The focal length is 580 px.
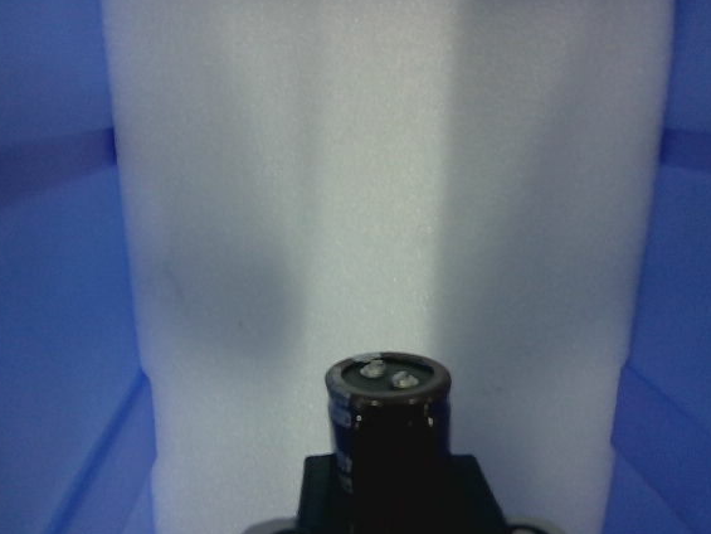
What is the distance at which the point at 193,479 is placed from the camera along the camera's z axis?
0.219 meters

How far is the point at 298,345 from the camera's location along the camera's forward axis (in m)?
0.206

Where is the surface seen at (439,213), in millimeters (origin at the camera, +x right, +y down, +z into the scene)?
(29, -18, 197)

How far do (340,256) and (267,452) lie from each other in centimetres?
8.1

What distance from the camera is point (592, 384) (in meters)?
0.220

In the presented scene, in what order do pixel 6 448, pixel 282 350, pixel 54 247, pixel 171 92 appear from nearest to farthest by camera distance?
1. pixel 6 448
2. pixel 54 247
3. pixel 171 92
4. pixel 282 350

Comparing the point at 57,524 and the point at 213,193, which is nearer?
the point at 57,524

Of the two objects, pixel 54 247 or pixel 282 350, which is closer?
pixel 54 247

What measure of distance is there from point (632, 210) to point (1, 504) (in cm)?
20.0

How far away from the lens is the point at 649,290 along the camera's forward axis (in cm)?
20.3

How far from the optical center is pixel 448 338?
0.210 metres

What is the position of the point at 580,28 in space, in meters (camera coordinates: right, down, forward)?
(0.071, -0.075, 0.184)

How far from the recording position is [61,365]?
0.481ft

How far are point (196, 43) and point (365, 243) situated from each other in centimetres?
8.2

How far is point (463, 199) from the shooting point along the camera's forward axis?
19.7 cm

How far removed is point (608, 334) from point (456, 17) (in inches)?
4.88

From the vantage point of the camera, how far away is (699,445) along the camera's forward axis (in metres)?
0.179

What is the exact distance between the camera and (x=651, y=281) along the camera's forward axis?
0.202m

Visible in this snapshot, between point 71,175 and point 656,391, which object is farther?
point 656,391

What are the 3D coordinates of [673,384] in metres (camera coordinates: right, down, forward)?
(0.105, 0.039, 0.192)

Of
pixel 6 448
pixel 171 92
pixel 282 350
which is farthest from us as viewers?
pixel 282 350

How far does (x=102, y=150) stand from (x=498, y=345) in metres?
0.148

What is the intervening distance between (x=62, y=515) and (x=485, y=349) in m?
0.142
